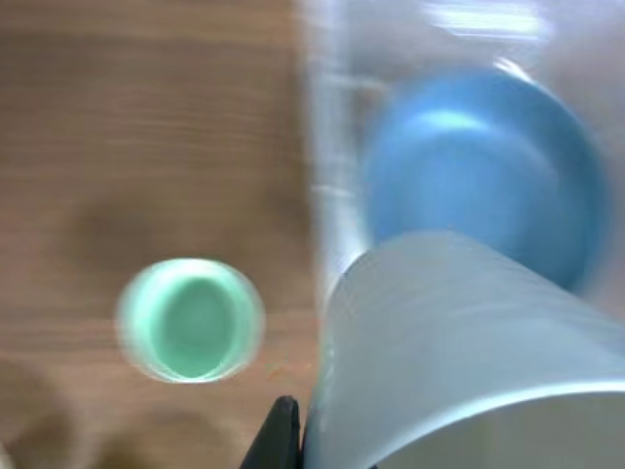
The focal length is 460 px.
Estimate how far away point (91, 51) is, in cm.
39.3
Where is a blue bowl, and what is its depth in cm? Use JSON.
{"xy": [482, 178], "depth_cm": 39.5}
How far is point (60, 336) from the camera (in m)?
0.358
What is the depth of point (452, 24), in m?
0.353
